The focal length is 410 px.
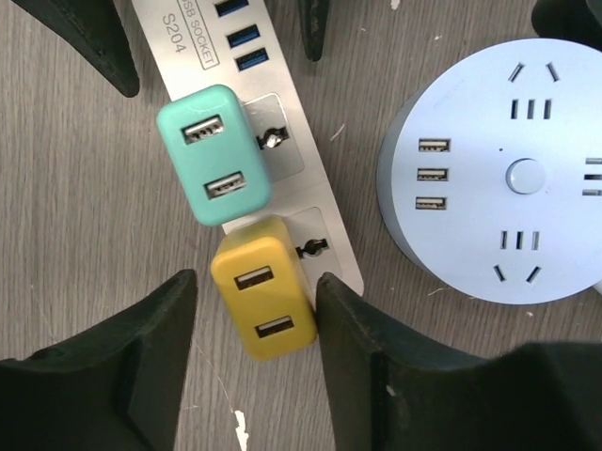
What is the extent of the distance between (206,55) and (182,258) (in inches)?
3.84

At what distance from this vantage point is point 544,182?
0.567 ft

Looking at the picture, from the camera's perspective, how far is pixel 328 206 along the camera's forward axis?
0.564 feet

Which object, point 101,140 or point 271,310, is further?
point 101,140

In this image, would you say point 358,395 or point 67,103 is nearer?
point 358,395

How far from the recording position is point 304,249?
174 mm

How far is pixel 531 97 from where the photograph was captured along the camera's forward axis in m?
0.170

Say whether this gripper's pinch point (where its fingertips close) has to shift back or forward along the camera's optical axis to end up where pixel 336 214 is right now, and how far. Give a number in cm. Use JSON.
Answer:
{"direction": "forward", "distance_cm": 2.5}

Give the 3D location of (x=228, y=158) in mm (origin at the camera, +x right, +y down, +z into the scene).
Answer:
(-22, -20, 121)

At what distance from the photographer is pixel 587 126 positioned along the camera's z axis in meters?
0.172

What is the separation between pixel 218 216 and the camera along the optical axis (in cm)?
12.4

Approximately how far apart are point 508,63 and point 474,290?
0.304 feet

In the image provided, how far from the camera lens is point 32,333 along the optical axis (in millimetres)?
203

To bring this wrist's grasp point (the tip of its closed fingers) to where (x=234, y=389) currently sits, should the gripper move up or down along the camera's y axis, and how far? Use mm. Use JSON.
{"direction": "down", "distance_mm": 69}

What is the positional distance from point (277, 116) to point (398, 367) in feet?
0.405

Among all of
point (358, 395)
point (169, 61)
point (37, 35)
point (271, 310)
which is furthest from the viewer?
point (37, 35)

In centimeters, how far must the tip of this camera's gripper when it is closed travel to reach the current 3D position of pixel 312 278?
3.6

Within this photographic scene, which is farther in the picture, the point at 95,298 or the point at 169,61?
the point at 95,298

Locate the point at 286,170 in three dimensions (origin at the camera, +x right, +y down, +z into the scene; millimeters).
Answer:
(-6, -23, 168)

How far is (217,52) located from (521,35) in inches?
5.48

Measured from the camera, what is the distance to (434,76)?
196mm

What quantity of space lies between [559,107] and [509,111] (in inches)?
0.74

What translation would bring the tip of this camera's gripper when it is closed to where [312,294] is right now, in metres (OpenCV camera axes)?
(0.022, 0.009, 0.023)

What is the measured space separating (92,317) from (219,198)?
0.131 metres

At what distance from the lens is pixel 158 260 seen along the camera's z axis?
20.1cm

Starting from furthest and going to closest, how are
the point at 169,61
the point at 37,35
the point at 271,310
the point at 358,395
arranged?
the point at 37,35 → the point at 169,61 → the point at 271,310 → the point at 358,395

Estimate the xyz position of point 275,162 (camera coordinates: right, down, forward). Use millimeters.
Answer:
(-11, -26, 167)
